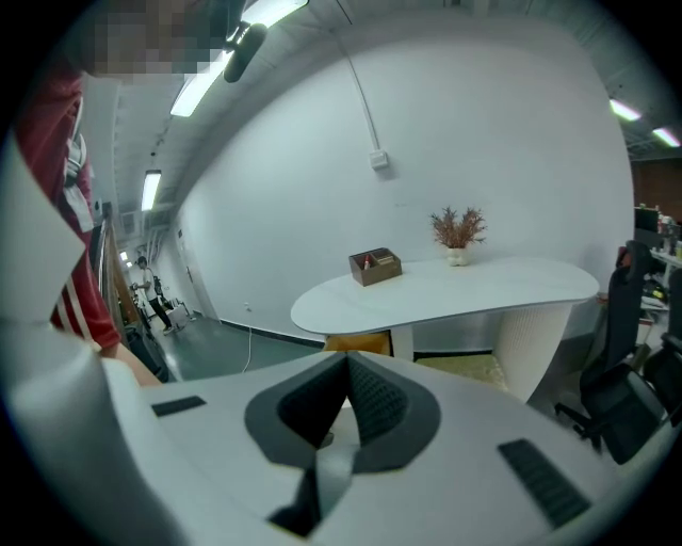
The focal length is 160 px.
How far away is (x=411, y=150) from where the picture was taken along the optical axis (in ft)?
2.258

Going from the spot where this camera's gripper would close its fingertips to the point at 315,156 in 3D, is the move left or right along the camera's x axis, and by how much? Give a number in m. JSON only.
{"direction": "left", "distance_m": 0.181}

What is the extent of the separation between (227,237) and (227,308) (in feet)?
3.901

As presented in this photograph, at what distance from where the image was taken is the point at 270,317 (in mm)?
1605

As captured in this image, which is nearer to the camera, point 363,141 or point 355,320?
point 355,320

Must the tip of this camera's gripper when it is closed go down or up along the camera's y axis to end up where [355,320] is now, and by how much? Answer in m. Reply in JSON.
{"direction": "down", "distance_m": 0.089}

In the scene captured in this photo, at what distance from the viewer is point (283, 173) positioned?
1023 millimetres

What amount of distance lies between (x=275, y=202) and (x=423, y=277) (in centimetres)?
114.4

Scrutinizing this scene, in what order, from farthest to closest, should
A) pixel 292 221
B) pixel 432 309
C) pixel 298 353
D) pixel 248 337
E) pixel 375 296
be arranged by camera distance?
pixel 248 337 > pixel 298 353 > pixel 292 221 > pixel 375 296 > pixel 432 309

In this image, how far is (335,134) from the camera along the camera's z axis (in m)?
0.806

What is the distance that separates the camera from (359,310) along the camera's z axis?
1.614ft

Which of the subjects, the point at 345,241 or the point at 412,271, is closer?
the point at 412,271

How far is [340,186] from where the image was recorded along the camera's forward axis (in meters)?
0.901

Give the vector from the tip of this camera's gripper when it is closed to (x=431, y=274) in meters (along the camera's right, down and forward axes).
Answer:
(0.370, -0.035, 0.525)

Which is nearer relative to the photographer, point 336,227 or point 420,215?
point 420,215

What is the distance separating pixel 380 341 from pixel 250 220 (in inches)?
56.32

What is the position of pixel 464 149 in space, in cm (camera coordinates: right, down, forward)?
(59.6, -60.5, 57.8)

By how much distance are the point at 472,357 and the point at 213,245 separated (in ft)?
8.731

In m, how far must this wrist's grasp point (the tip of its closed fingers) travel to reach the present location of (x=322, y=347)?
1.477

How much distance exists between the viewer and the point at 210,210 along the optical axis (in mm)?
1582

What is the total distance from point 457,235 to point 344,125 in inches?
34.72

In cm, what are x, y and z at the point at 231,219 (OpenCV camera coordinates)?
(-117.6, -53.2, 141.8)

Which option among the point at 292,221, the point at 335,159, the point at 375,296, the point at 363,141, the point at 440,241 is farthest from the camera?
the point at 292,221

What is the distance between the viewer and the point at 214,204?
4.931ft

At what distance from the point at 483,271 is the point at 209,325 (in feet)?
12.412

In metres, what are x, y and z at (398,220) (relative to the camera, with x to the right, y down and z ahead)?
(0.290, -0.276, 0.836)

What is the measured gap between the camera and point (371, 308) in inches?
19.17
